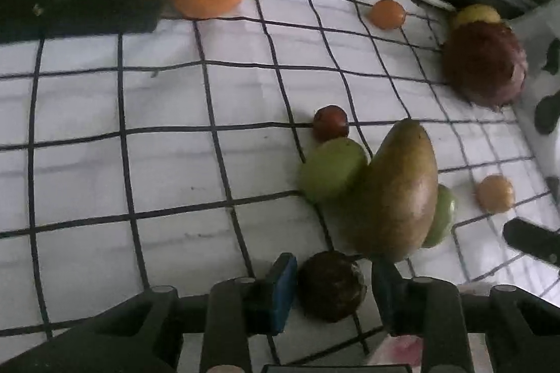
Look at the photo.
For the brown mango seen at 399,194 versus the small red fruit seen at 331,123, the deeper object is the small red fruit.
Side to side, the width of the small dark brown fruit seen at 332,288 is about 0.029 m.
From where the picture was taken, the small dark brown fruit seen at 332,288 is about 0.144 m away.
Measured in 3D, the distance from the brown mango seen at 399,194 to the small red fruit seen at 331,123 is 0.053 m.
